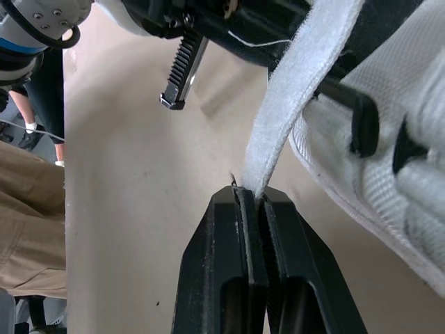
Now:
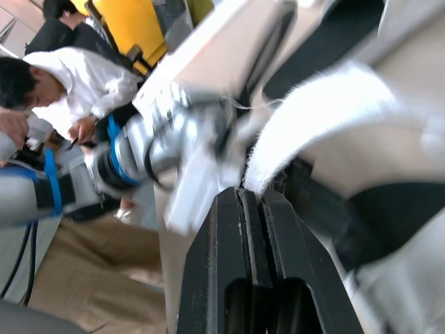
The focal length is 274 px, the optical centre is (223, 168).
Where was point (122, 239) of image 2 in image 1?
[53, 182]
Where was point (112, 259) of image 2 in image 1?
[42, 206]
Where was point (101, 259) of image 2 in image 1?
[27, 205]
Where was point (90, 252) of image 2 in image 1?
[12, 197]
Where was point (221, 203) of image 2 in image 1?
on the gripper
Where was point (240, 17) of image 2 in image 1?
out of view
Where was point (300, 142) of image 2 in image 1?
moved
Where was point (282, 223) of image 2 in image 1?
on the gripper
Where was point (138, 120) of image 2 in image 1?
out of view
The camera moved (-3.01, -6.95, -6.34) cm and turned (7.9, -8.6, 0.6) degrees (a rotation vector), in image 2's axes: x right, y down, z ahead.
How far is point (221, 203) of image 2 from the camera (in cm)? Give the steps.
Match in image 1: it moves with the camera, so can't triangulate
Depth ≈ 7.5 cm
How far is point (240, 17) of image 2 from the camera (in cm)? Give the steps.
Match in image 1: out of view, so can't triangulate
Depth ≈ 48.8 cm
